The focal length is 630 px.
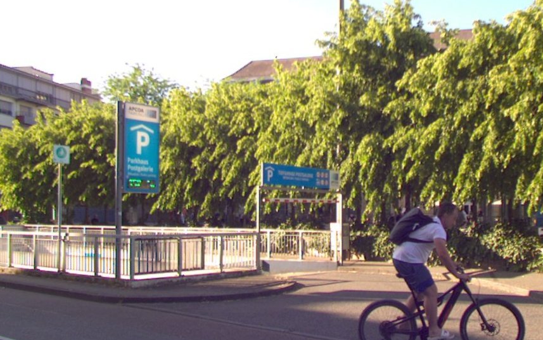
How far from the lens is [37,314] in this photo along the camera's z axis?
10355 mm

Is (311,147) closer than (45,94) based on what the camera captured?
Yes

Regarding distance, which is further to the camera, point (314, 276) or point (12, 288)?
point (314, 276)

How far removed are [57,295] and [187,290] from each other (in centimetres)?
280

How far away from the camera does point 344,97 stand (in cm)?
2093

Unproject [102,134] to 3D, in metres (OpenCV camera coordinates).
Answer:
(-8.73, -1.76, 33.07)

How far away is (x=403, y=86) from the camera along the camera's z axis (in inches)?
724

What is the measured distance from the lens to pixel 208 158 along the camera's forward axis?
28.2 m

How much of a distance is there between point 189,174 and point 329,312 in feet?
62.7

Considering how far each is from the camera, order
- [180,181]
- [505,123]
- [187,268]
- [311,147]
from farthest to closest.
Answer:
1. [180,181]
2. [311,147]
3. [505,123]
4. [187,268]

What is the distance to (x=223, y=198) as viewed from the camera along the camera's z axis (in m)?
27.6

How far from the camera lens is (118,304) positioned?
11.9 meters

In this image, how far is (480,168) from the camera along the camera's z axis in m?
16.2

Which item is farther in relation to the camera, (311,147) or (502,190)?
(311,147)

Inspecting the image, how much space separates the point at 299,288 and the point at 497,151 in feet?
20.7

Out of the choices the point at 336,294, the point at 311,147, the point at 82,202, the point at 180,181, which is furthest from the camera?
the point at 82,202

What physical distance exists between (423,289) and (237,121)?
20.4 m

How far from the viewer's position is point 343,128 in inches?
779

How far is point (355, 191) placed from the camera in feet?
66.9

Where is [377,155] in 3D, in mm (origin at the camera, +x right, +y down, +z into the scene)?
(3247, -421, 19180)

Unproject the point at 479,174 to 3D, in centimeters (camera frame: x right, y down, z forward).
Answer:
(513, 10, 1554)

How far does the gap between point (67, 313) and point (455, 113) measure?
11298mm

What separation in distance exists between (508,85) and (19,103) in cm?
6987
